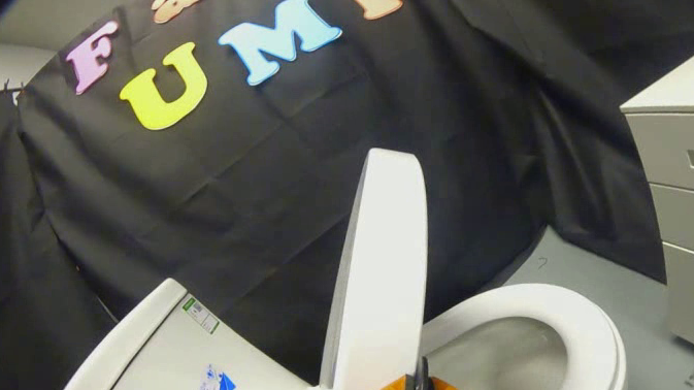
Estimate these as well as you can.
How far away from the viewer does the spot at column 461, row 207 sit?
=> The spot at column 461, row 207 sits about 107.5 cm away.
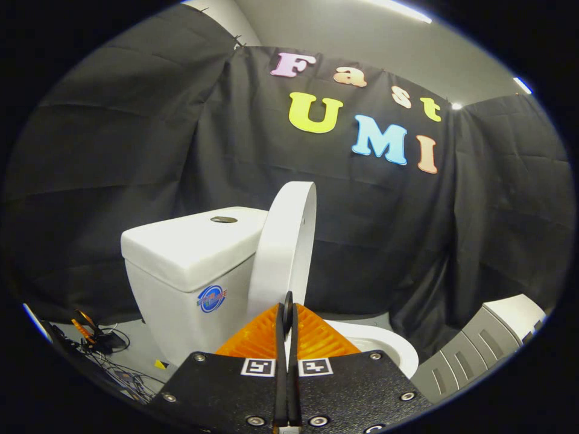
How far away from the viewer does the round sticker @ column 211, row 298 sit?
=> The round sticker @ column 211, row 298 sits about 18.1 cm away.
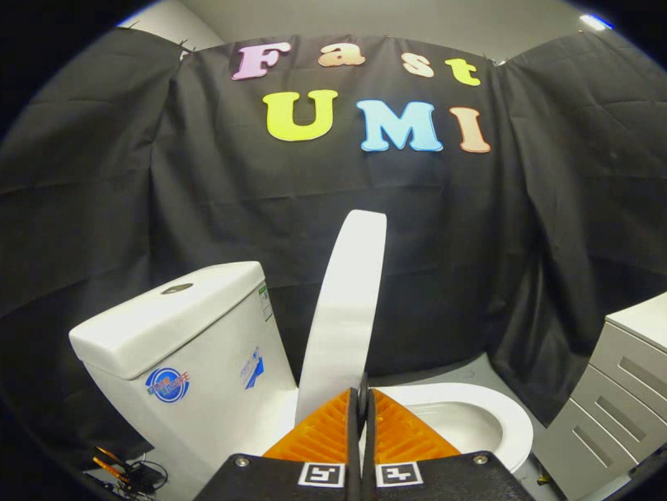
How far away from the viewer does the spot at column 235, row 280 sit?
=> The spot at column 235, row 280 sits about 36.0 cm away.
